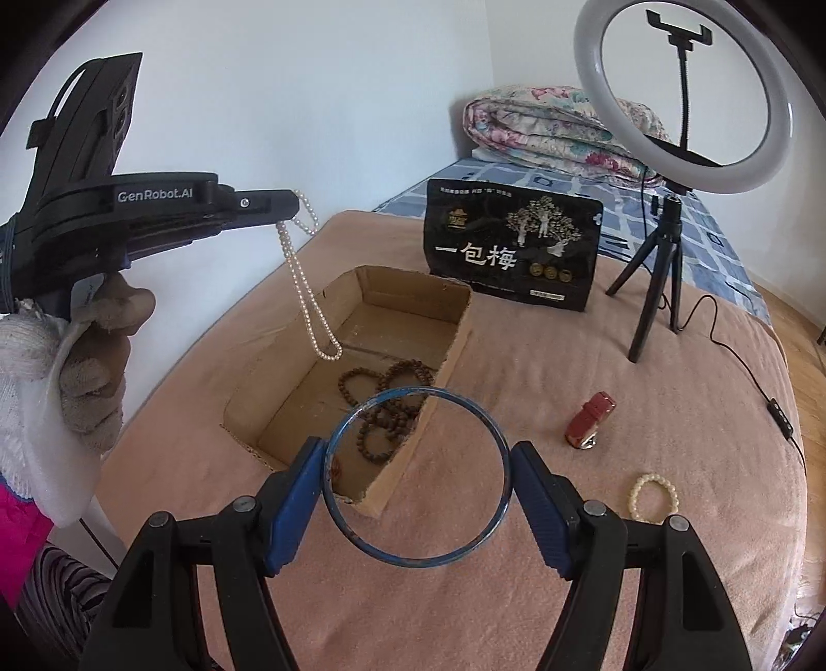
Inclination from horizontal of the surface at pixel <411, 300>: 80 degrees
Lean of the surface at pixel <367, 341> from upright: 88 degrees
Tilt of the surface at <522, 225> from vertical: 10 degrees
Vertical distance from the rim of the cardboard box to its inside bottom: 0.056 meters
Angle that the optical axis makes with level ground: 44 degrees
